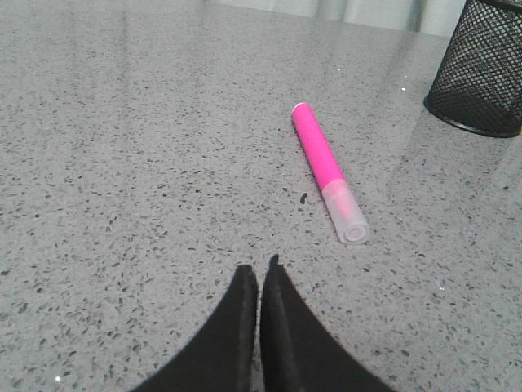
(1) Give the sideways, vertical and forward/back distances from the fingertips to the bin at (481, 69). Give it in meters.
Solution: Right by 0.173 meters, up by 0.042 meters, forward by 0.223 meters
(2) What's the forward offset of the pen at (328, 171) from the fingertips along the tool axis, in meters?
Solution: 0.116 meters
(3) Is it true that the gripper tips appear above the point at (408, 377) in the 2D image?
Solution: Yes
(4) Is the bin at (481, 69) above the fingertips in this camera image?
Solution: Yes
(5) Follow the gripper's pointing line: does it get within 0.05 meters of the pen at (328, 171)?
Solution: Yes
